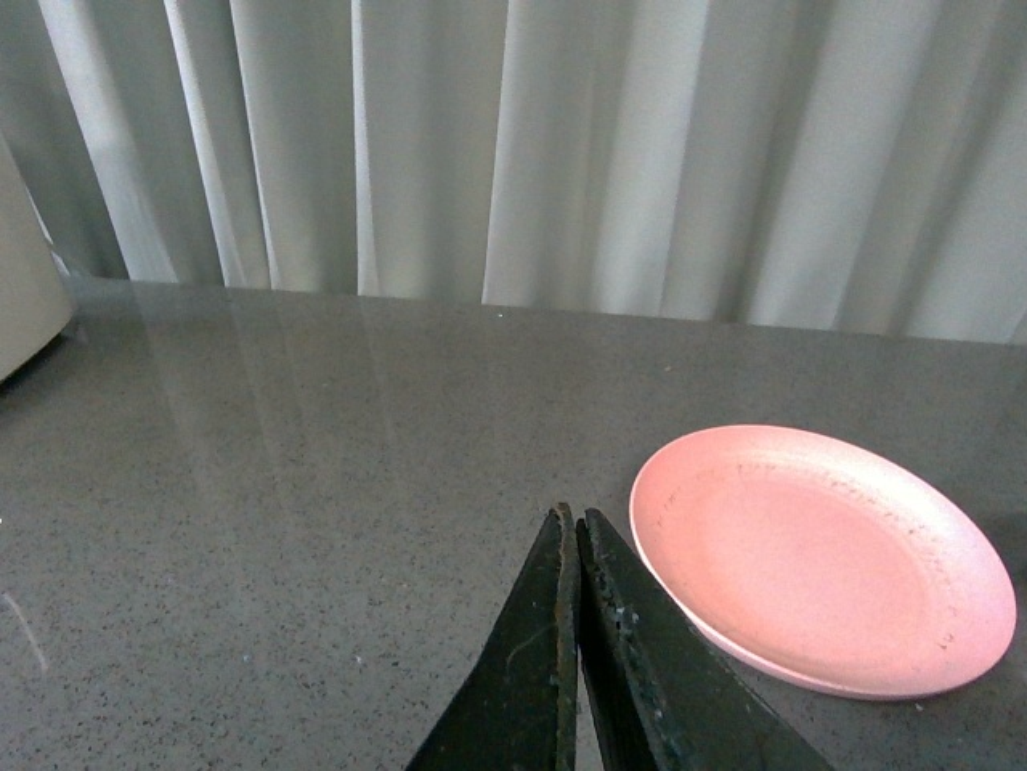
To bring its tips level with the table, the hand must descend 233 mm.
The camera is 303 mm above the table.
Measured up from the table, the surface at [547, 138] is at 194 mm.
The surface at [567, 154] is 178 mm above the table.
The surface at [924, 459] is 0 mm above the table.
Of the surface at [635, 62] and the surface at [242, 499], the surface at [242, 499] is lower.
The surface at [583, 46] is 276 mm above the table.
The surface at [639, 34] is 287 mm above the table.
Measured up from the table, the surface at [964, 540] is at 20 mm.
